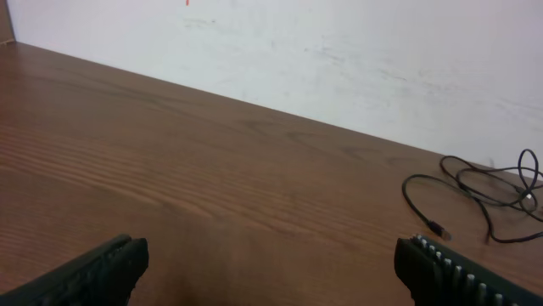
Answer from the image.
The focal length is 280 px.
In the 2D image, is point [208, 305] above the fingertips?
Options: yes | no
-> no
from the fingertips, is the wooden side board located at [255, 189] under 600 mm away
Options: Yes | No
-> Yes
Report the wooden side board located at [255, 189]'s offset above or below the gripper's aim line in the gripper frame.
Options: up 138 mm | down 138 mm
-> down 138 mm
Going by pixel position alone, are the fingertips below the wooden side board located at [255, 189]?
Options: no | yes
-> yes
